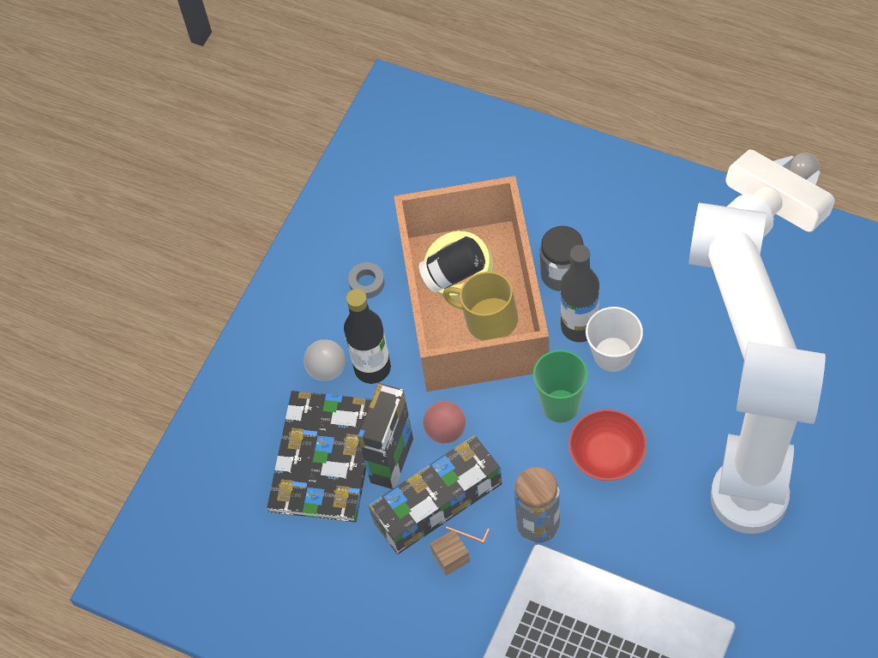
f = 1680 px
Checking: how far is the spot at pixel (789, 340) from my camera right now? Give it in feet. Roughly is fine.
7
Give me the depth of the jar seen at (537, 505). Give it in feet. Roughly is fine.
8
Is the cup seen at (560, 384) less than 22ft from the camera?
Yes.
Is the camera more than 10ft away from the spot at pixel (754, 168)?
No.
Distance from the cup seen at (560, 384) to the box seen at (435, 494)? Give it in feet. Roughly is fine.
1
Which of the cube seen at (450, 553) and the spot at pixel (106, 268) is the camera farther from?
spot at pixel (106, 268)
